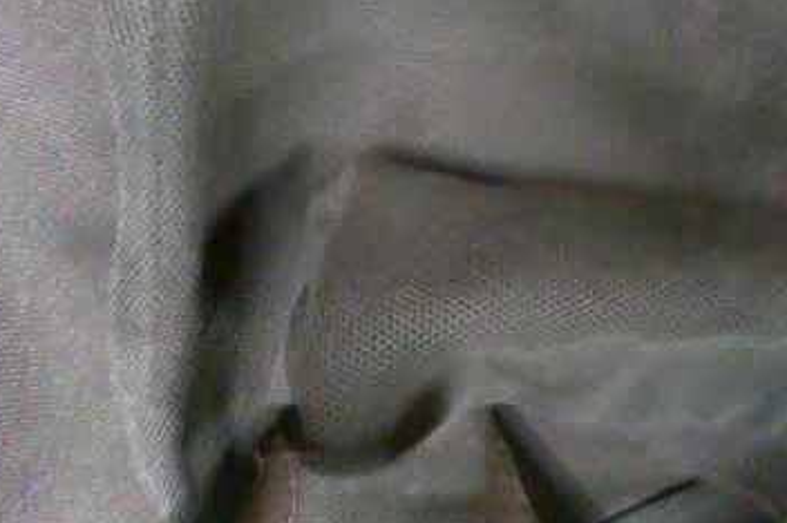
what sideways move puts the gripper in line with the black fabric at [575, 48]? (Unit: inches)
Right: 1.2 in.

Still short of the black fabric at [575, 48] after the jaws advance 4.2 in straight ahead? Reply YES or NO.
NO.

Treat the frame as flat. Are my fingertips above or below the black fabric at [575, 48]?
Below.

